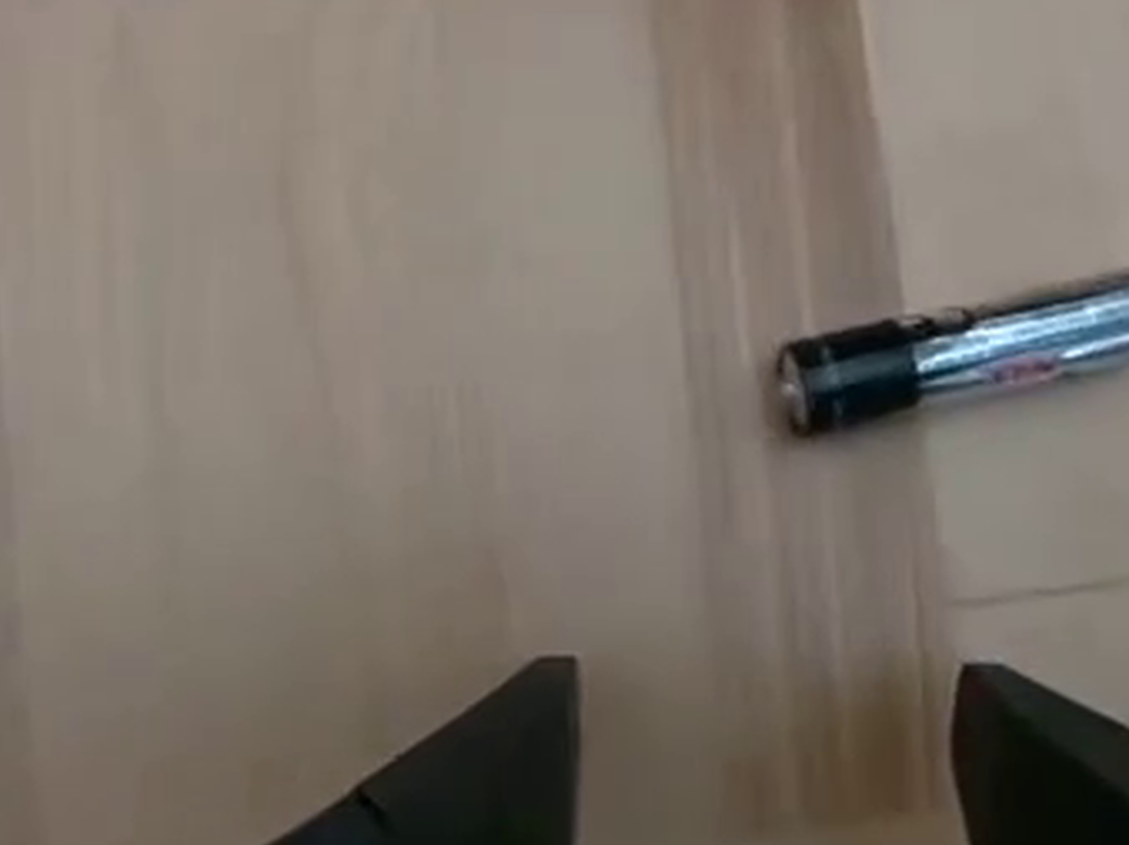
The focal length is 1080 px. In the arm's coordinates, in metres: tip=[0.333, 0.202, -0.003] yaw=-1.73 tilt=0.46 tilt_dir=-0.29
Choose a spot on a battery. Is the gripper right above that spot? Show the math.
Battery: at (863, 372)
Going straight down, the gripper lands at: (779, 692)
Gap right in the picture ≈ 0.009 m
Gap up in the picture ≈ 0.033 m
Picture right, in the arm's axes = (cos(yaw), sin(yaw)) = (cos(-1.73), sin(-1.73)) = (-0.159, -0.987)
Picture up, in the arm's axes = (-sin(yaw), cos(yaw)) = (0.987, -0.159)
Move = gap right · picture right + gap up · picture up = 0.009 · (-0.159, -0.987) + 0.033 · (0.987, -0.159) = (0.031, -0.014) m
Target = tip + move = (0.333, 0.202) + (0.031, -0.014) = (0.364, 0.188) m
Length of the move = √(0.031² + (-0.014)²) = 0.034 m
Lined up (within 0.02 m)? 0.034 ≥ 0.02, so no
